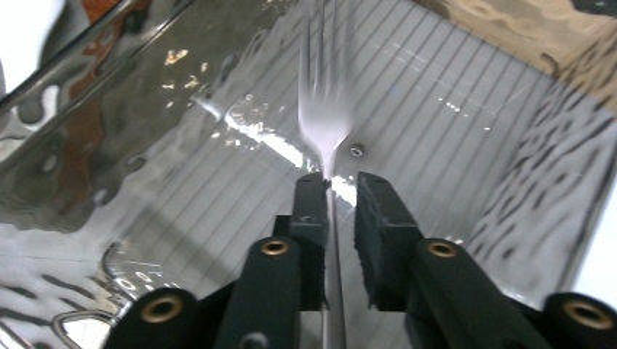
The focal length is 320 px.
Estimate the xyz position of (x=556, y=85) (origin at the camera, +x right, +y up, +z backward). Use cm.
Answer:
(14.5, 5.3, -18.2)

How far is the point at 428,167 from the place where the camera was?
6.82 inches

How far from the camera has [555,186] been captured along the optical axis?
119 millimetres

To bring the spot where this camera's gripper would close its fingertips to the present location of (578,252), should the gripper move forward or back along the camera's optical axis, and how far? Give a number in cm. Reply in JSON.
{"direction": "back", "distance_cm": 2.3}

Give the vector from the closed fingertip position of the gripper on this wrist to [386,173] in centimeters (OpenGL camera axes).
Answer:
(3.4, 0.9, -6.0)

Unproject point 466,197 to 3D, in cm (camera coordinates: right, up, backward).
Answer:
(8.5, -1.1, -16.8)

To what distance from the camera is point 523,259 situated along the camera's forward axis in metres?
0.11

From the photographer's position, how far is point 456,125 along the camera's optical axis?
181 mm

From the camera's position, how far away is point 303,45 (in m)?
0.19

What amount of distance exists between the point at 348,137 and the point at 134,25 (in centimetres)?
11.2

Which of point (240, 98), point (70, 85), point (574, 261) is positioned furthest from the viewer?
point (240, 98)

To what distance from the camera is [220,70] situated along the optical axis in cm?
16.7

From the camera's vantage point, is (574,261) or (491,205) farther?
(491,205)

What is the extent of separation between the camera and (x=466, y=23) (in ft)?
0.66

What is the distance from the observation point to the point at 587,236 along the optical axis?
3.57 inches

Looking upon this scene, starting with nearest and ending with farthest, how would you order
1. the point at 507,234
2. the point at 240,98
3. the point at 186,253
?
the point at 507,234, the point at 186,253, the point at 240,98

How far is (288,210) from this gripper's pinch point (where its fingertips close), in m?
0.06

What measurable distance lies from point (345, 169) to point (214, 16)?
98 mm

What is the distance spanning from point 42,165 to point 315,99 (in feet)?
0.42

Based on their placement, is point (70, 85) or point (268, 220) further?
point (268, 220)

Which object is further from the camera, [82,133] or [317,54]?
[317,54]

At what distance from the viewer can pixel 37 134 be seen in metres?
0.11

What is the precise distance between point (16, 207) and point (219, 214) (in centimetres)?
7.9

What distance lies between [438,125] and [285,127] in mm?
88

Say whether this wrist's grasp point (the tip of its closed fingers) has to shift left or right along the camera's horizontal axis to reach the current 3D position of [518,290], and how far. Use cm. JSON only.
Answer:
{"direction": "right", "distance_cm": 6.1}

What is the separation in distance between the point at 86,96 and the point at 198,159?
0.210 ft

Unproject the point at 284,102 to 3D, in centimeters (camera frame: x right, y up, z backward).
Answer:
(-1.3, 4.3, -18.3)
